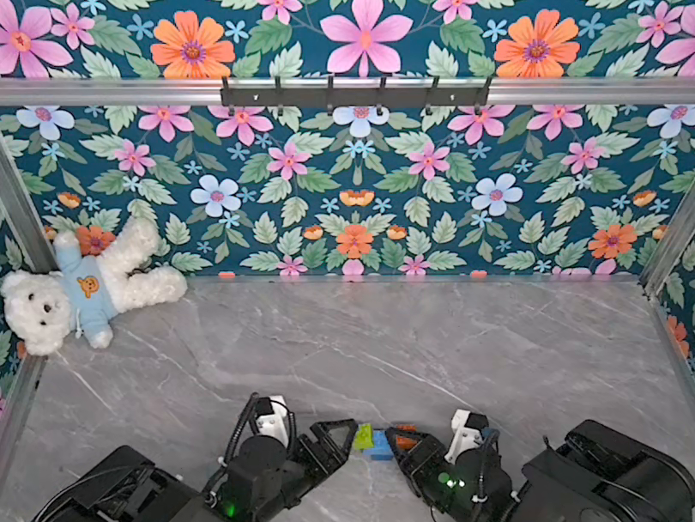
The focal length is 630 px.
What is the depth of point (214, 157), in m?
1.058
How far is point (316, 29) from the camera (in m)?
0.892
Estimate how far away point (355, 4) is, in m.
0.865
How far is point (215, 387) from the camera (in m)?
1.076
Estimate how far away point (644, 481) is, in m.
0.558
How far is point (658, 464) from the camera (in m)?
0.571
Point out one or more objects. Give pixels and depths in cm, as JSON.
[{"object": "white teddy bear blue shirt", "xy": [80, 295], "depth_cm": 109.9}, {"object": "black hook rail", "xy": [384, 96], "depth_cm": 92.9}]
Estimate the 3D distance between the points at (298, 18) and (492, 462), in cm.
65.5
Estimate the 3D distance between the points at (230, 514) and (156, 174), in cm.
61.2
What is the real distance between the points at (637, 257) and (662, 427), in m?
0.373
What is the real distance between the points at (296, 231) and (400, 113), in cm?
29.4
